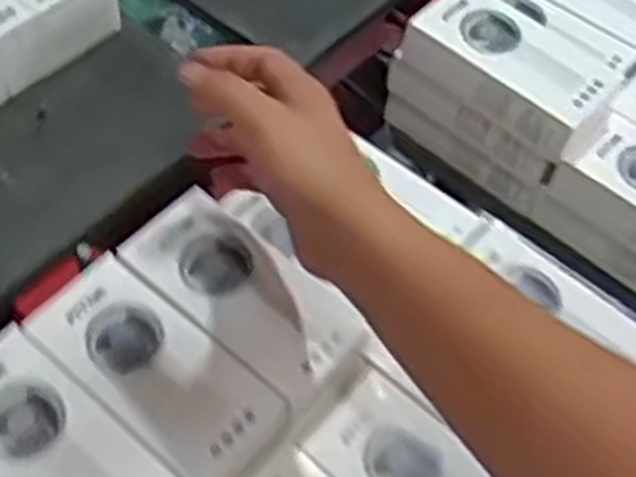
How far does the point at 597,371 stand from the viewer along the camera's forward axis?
0.416m

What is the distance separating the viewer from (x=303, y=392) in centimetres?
51.8

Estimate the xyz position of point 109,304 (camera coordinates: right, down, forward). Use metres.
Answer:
(-0.121, 0.038, 0.540)

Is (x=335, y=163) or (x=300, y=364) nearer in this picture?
(x=335, y=163)

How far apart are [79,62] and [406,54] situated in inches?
11.54

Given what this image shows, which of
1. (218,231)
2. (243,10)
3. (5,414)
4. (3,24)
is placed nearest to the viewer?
(5,414)

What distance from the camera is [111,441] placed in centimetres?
49.2

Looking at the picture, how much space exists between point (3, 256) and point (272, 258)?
0.770ft

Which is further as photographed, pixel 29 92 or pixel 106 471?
pixel 29 92

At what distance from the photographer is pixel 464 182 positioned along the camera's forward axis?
775 millimetres

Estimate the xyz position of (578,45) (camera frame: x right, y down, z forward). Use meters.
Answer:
(0.195, -0.145, 0.718)

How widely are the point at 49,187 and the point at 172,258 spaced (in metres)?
0.210

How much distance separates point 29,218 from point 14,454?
26.4cm

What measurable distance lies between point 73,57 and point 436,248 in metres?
0.473

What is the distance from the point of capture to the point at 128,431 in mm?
496

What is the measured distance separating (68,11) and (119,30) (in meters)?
0.086

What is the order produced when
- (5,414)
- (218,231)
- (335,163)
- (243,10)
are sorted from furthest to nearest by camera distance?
(243,10), (218,231), (5,414), (335,163)

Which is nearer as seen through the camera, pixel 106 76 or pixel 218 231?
pixel 218 231

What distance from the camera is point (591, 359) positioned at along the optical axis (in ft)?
1.377

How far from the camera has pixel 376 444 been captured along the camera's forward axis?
551 mm

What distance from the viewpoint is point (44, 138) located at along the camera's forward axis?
2.481ft

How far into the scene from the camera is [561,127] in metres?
0.654

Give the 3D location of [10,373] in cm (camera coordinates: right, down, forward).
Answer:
(-16.8, 7.4, 50.7)
